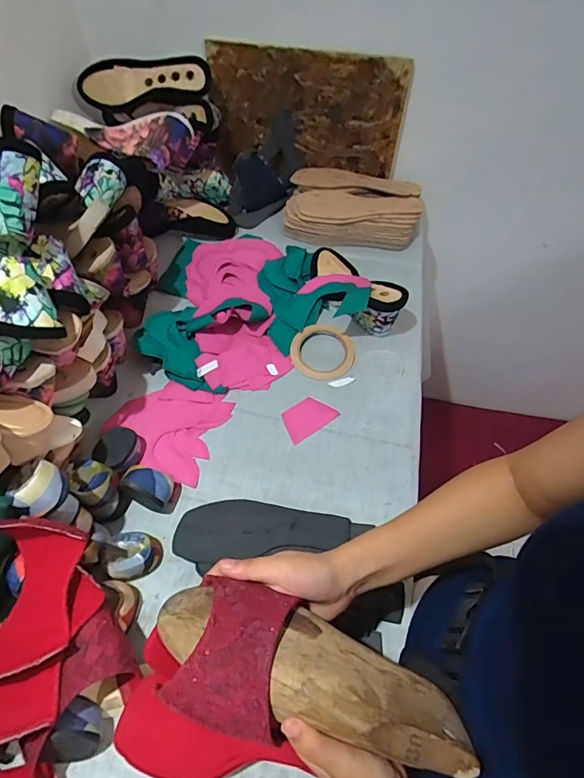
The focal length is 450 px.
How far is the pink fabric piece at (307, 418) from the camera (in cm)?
66.2
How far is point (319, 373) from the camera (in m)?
0.712
